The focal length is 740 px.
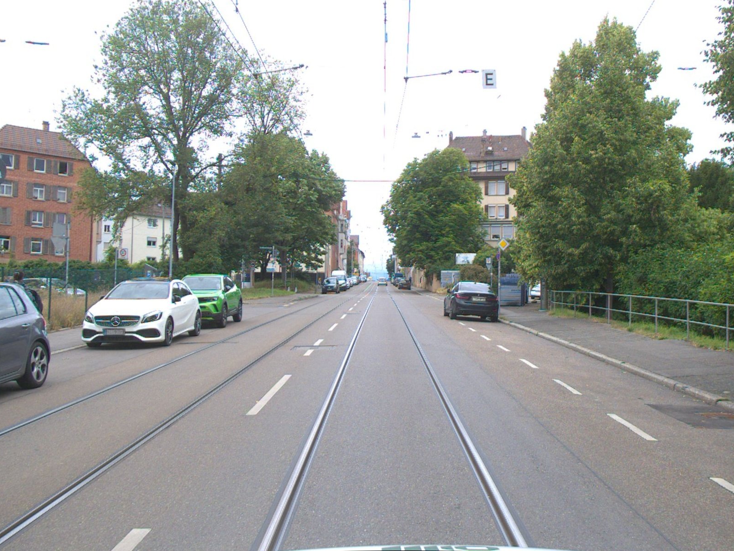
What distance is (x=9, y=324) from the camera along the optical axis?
9.76 m

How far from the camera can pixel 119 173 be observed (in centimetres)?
4863

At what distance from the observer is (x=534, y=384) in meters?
11.0

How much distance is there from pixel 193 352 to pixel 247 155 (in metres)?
35.4

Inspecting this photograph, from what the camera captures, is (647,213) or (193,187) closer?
(647,213)

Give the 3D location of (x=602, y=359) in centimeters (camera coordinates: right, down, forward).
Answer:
(488, 165, 1517)

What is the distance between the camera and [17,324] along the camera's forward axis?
997 cm

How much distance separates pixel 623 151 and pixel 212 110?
127ft

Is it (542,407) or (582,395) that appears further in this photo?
(582,395)

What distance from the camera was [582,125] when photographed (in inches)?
1009

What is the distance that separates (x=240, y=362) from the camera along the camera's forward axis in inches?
516

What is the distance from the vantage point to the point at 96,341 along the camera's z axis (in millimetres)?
15904

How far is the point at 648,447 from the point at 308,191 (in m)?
68.3

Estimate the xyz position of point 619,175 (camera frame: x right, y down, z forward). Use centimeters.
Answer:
(863, -327, 2493)

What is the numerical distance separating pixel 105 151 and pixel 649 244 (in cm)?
4279

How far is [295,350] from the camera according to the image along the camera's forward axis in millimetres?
15624

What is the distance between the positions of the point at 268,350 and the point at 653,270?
43.8 feet

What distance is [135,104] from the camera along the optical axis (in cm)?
5021

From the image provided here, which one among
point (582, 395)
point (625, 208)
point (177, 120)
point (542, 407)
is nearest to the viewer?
point (542, 407)

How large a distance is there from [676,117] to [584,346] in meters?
21.4

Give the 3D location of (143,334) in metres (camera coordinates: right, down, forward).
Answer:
(-4.70, 1.20, 15.87)

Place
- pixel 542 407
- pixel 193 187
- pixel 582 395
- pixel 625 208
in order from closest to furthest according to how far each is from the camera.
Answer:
1. pixel 542 407
2. pixel 582 395
3. pixel 625 208
4. pixel 193 187
